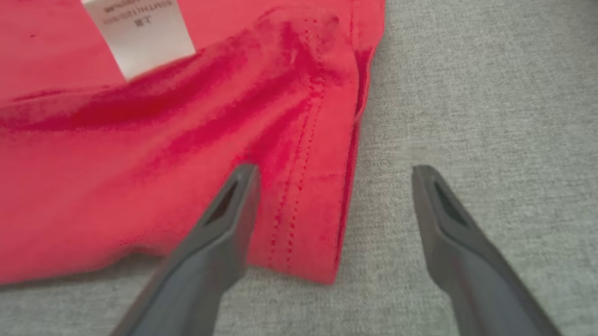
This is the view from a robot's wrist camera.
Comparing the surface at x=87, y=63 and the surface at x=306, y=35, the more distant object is the surface at x=87, y=63.
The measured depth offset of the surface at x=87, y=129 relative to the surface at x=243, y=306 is 4 centimetres.
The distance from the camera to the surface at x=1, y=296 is 14 centimetres.
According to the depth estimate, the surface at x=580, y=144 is 12 centimetres from the camera.
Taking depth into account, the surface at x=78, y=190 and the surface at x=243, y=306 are 8 centimetres apart.
